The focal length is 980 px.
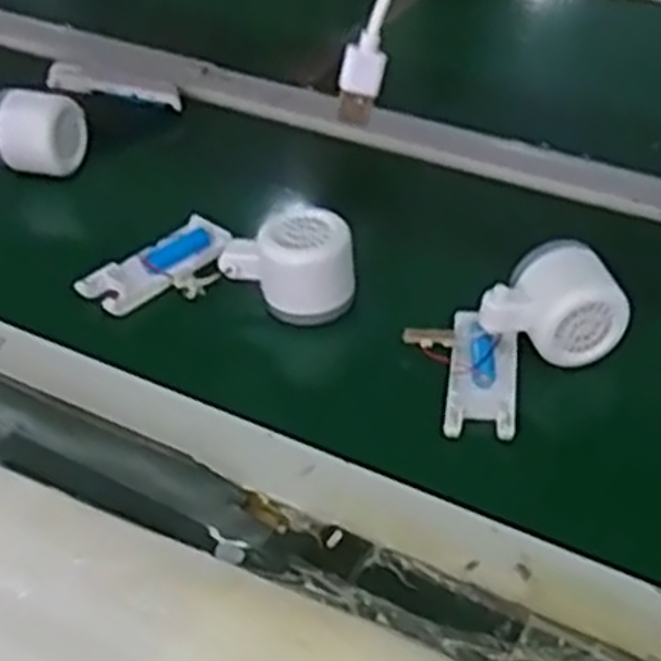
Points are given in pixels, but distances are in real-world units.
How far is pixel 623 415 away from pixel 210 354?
27.0 cm

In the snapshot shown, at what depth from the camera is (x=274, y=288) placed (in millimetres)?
626

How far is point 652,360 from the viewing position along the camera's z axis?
0.60 metres

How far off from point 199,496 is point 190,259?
0.722ft

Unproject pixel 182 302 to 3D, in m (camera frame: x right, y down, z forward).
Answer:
(-0.096, -0.017, 0.658)

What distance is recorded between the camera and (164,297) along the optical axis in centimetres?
66.3

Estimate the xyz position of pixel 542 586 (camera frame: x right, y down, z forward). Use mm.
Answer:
(103, 124, 458)

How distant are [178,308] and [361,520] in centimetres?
22.7

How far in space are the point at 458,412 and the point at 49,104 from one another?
1.337ft

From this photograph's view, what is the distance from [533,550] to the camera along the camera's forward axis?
1.557ft

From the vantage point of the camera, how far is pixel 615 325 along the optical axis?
0.56 m

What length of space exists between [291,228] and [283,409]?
11.8cm

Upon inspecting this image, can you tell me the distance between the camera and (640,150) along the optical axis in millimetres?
1023

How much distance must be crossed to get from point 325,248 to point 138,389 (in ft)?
0.47

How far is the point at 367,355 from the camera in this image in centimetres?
64.0

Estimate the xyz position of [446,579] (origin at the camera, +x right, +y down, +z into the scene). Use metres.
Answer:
(0.057, 0.122, 0.467)

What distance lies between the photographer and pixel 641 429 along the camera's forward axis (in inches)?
23.39

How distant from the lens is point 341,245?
24.19 inches
